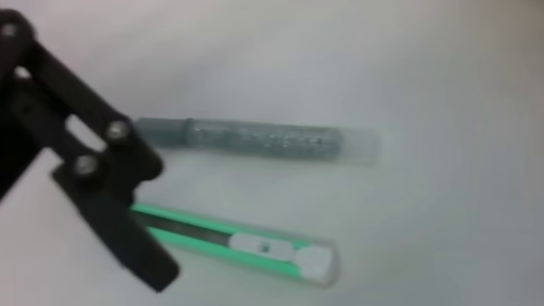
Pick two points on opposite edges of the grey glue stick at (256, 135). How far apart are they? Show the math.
Real size ≈ 1.6 cm
Endpoints: (255, 155), (257, 123)
Size in pixels = √((257 − 255)² + (155 − 123)²) = 32 px
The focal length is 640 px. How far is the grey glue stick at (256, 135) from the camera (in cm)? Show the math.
Distance from the camera = focal length × real size ÷ size in pixels = 640 × 1.6 ÷ 32 = 32.0 cm
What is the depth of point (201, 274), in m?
0.298
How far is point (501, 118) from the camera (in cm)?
28.1
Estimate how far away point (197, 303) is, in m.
0.293
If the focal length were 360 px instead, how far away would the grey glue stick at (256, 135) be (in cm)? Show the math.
Distance from the camera = focal length × real size ÷ size in pixels = 360 × 1.6 ÷ 32 = 18.0 cm
